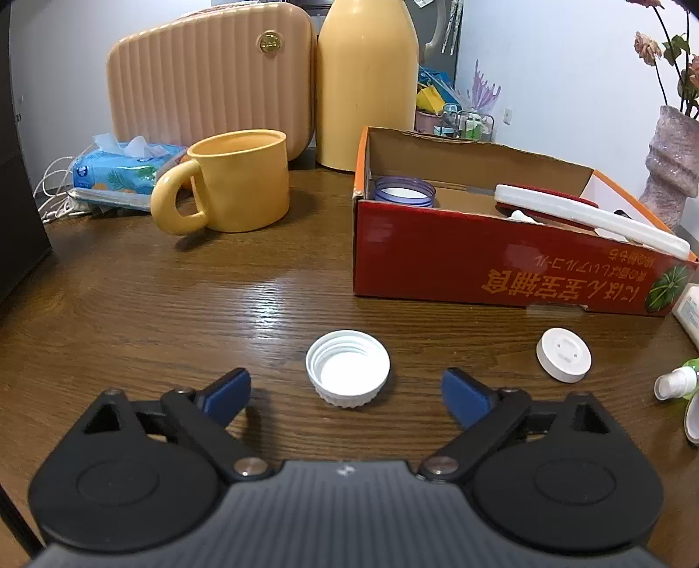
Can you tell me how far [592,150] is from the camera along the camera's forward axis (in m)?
0.857

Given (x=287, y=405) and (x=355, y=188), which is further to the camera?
(x=355, y=188)

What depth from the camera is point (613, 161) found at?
75.2 centimetres

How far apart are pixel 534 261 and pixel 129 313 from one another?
287 mm

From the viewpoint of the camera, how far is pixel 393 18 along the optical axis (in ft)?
0.987

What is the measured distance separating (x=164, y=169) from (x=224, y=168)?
0.433ft

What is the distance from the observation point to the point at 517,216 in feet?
0.977

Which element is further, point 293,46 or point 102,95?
point 102,95

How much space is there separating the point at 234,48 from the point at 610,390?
20.00 inches

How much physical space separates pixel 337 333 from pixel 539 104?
1.624m

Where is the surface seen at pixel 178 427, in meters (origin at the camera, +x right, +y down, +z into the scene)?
(-0.045, 0.036, 0.073)

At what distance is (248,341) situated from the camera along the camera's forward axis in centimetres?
19.1

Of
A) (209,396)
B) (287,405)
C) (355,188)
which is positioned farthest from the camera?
(355,188)

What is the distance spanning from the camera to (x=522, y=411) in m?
0.080

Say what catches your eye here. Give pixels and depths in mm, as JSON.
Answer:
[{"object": "wooden table", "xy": [131, 315], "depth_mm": 201}]

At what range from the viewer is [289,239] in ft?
0.930

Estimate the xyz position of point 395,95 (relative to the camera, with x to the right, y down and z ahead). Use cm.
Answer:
(6.1, -25.2, 36.2)

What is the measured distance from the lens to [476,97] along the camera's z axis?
1918 mm
